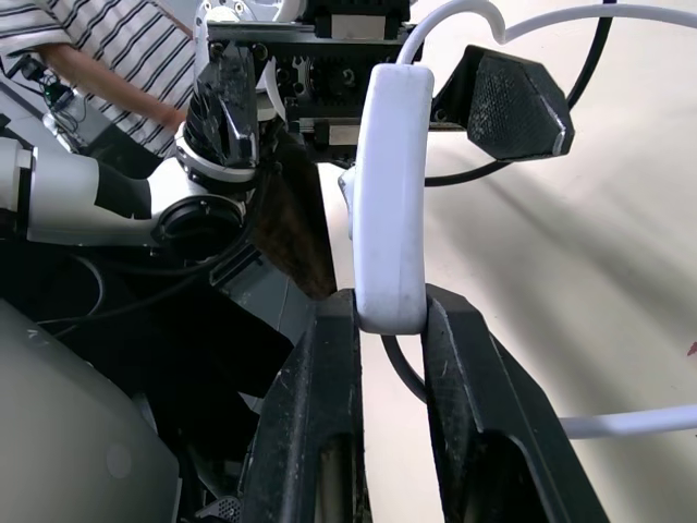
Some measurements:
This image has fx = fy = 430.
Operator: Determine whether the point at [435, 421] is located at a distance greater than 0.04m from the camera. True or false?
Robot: true
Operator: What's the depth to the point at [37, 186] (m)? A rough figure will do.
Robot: ~0.28m
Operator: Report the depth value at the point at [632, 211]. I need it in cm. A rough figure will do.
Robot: ~22cm
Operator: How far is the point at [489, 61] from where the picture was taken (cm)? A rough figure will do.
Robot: ~13cm
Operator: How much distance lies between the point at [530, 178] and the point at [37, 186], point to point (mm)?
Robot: ~321mm
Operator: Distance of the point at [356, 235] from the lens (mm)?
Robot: ~87mm
